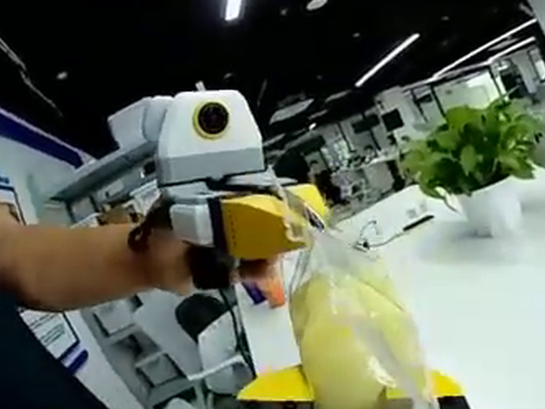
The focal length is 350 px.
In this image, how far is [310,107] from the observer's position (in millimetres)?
5669

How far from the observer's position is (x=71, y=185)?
7.370 ft

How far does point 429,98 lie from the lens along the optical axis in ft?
16.650

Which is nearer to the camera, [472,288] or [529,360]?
[529,360]

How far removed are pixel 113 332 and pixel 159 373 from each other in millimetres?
584

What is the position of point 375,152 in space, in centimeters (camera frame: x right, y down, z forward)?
(170.3, -87.5, 553.5)

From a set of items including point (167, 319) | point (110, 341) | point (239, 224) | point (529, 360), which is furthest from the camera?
point (110, 341)

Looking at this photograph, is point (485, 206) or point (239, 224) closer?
point (239, 224)

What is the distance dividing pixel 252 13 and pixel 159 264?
3.461 metres

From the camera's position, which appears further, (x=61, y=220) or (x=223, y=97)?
(x=61, y=220)

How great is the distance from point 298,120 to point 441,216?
4.870 metres

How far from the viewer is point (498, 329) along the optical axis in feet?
1.293

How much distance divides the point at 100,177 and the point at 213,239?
2.697 metres

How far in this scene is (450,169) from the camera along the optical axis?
69.2 centimetres

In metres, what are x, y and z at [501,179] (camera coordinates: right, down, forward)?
(0.493, -0.060, 0.629)

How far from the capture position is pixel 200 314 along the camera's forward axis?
5.052 ft

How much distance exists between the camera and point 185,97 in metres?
0.226

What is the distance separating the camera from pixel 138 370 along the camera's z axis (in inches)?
100.57

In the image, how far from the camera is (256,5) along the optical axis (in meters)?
2.988

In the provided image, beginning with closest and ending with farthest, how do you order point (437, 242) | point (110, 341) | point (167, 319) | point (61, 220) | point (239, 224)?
point (239, 224) → point (437, 242) → point (167, 319) → point (110, 341) → point (61, 220)

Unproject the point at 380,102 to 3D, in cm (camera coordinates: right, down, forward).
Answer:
(178.8, -177.2, 550.3)

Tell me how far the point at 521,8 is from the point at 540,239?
584.9cm

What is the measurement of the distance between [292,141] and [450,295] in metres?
5.259
